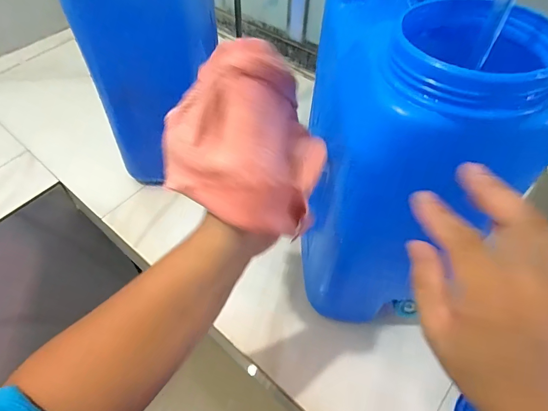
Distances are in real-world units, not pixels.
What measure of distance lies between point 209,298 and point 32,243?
0.628 m

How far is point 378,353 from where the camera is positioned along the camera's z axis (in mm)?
537

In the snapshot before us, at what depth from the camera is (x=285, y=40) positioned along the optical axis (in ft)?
3.039

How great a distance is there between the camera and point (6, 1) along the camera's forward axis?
0.910 metres

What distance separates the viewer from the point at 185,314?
11.18 inches

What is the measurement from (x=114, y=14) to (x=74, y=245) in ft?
1.867

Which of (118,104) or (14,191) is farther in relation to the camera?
(14,191)

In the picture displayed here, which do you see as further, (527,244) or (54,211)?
(54,211)

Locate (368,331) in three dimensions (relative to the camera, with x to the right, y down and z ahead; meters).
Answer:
(0.135, 0.185, 0.552)

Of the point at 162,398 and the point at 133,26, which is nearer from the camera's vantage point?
the point at 133,26

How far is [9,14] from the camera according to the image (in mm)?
933

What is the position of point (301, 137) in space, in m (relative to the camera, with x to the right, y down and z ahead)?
(0.023, -0.060, 0.332)

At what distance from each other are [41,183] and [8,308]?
285mm

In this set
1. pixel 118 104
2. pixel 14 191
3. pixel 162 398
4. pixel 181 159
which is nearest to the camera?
pixel 181 159

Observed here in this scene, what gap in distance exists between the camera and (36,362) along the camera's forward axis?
0.908 feet

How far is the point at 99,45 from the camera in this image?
476 mm

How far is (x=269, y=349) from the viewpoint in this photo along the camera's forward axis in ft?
1.756

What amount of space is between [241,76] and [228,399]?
5.067 ft

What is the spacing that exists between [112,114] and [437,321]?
54.4 cm

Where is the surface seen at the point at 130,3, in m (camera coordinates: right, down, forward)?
(-0.177, -0.249, 0.439)

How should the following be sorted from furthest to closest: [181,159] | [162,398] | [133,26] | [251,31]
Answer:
[162,398] → [251,31] → [133,26] → [181,159]

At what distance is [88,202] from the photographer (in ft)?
2.225
